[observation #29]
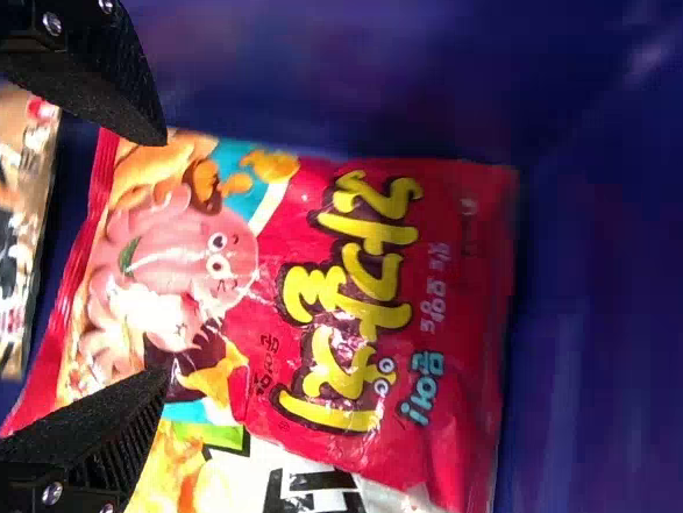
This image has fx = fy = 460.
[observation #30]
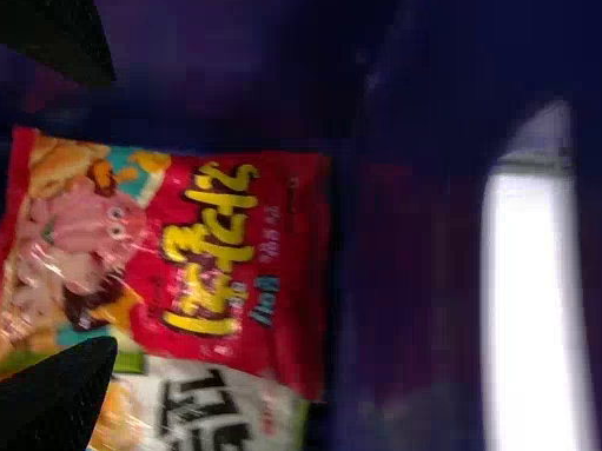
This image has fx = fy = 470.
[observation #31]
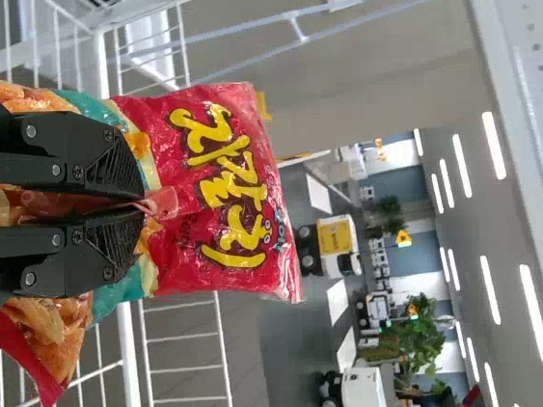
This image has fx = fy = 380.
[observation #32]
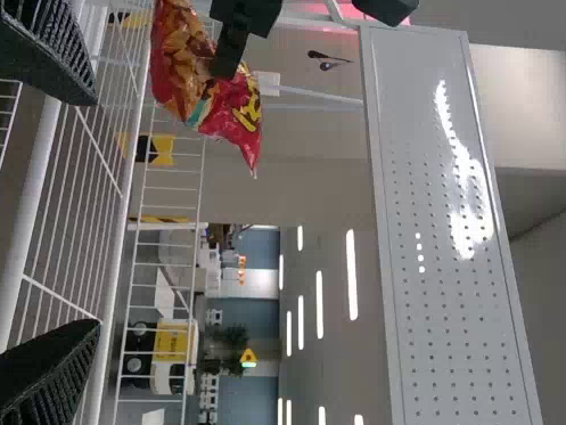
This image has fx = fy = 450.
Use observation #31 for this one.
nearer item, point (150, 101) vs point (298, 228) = point (150, 101)
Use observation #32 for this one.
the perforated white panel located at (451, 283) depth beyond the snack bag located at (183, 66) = 14 centimeters
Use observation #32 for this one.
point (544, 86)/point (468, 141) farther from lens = point (544, 86)
